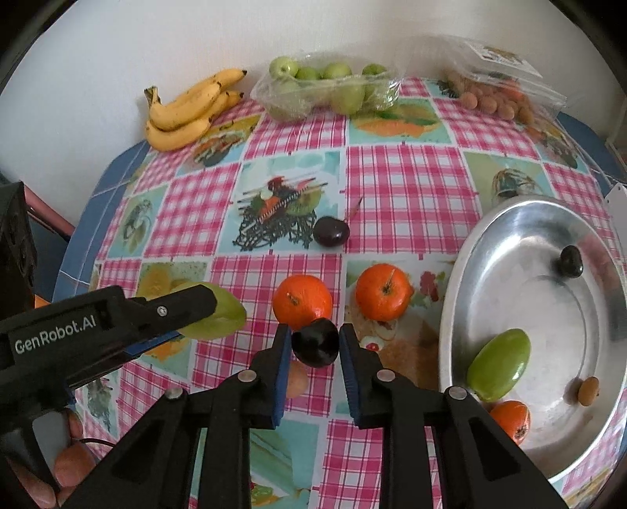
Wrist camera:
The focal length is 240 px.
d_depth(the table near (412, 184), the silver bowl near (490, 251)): 4.5cm
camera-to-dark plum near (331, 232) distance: 18.0cm
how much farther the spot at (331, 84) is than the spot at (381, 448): 8.0cm
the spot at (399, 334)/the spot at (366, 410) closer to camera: The spot at (366, 410)
